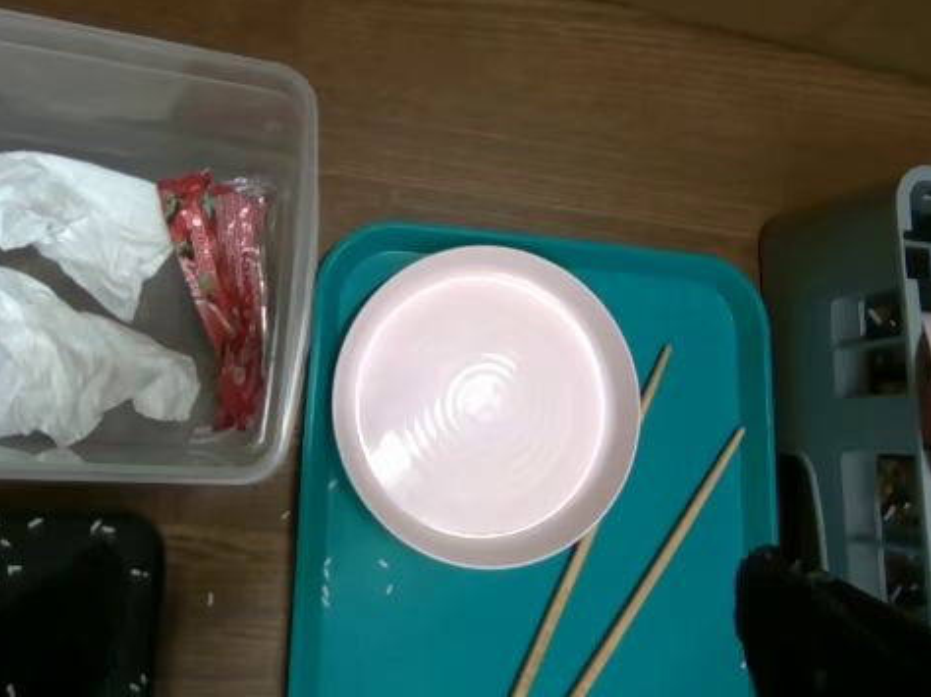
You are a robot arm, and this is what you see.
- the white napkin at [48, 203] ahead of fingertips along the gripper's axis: 246 mm
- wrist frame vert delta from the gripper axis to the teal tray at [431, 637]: down 235 mm
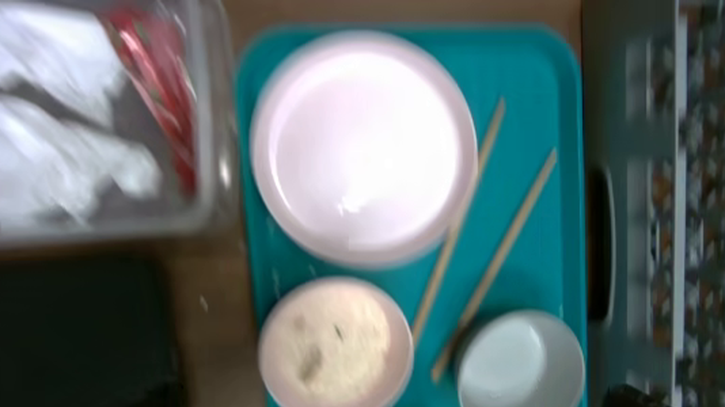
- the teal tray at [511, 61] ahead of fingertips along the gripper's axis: 358 mm
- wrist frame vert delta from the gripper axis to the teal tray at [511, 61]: up 47 mm
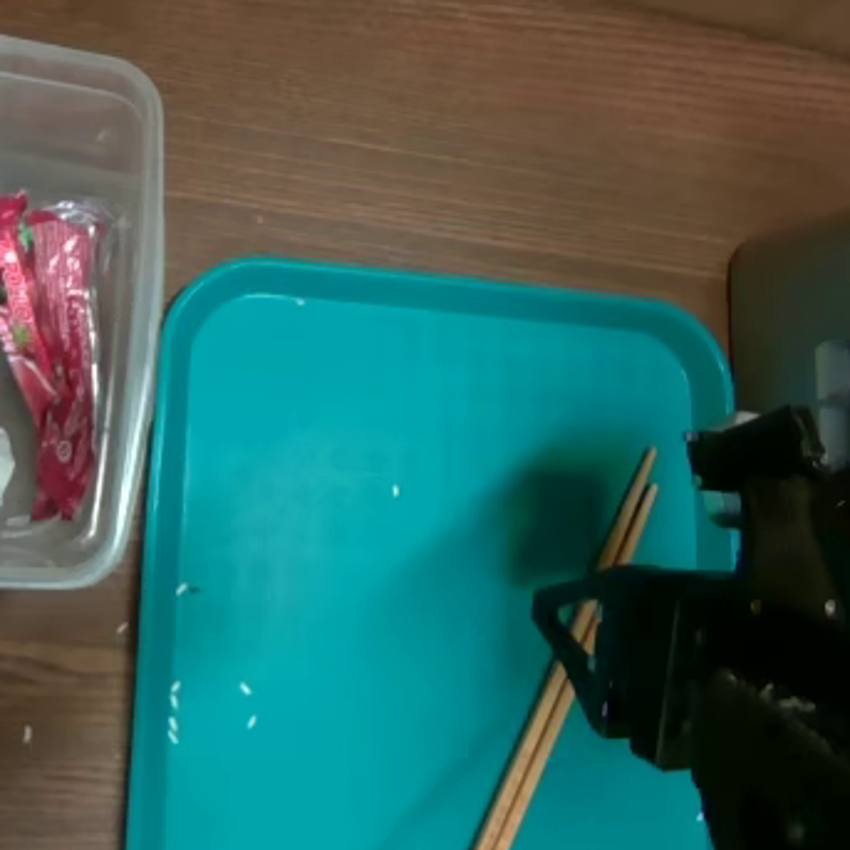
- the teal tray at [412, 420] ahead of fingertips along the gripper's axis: 285 mm
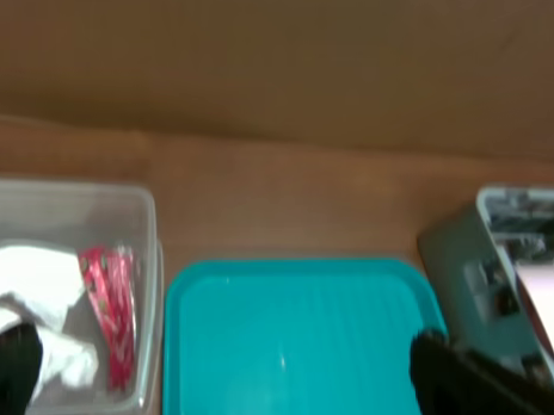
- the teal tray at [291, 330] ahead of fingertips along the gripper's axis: 237 mm
